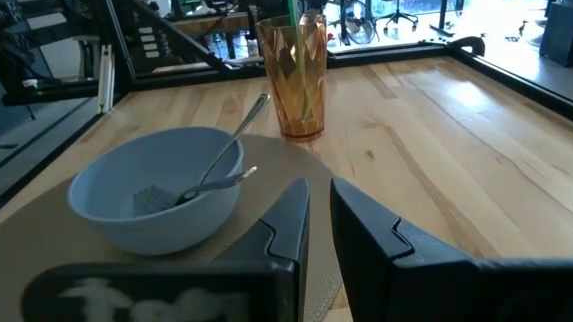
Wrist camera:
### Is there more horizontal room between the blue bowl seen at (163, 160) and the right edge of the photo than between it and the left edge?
Yes.

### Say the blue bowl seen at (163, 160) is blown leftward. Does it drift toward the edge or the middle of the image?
The edge.

